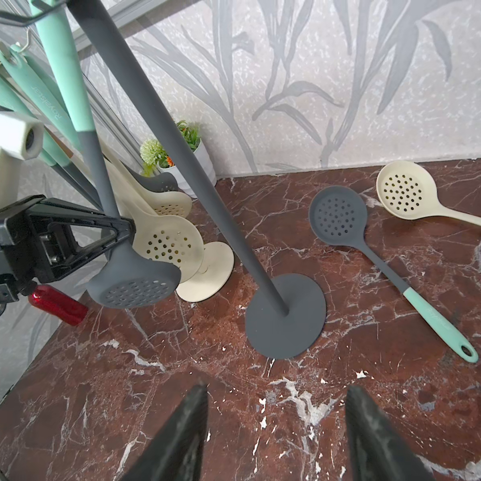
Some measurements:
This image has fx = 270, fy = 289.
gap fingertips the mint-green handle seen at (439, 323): 32.8 centimeters
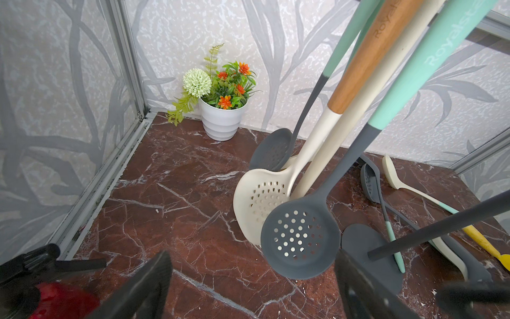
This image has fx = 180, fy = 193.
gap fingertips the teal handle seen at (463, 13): 16.9 centimeters
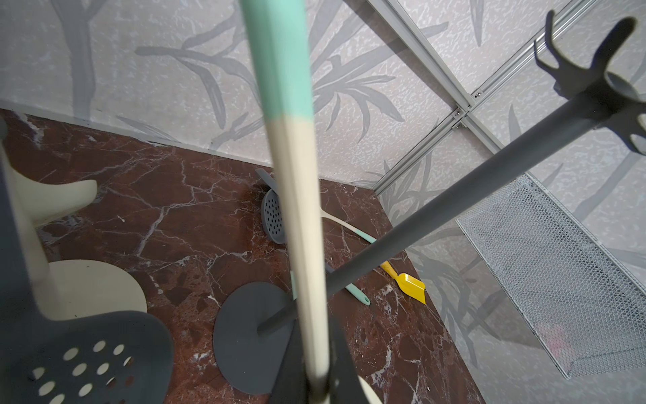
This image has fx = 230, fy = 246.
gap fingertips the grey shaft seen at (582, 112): 17.0 centimeters
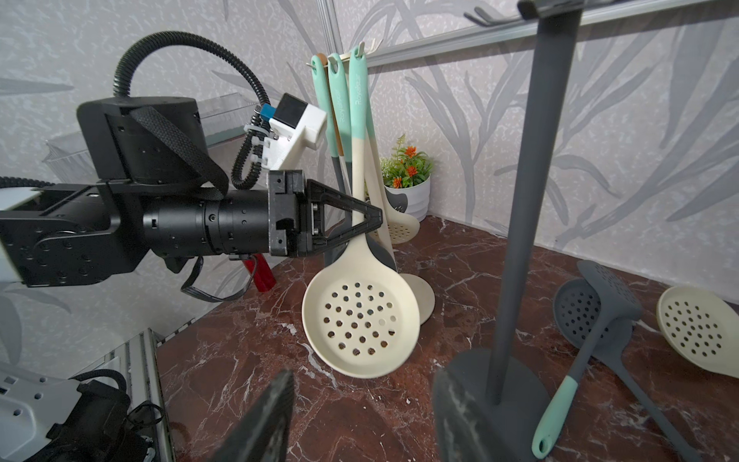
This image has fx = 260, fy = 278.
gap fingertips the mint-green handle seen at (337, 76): 29.1 centimeters
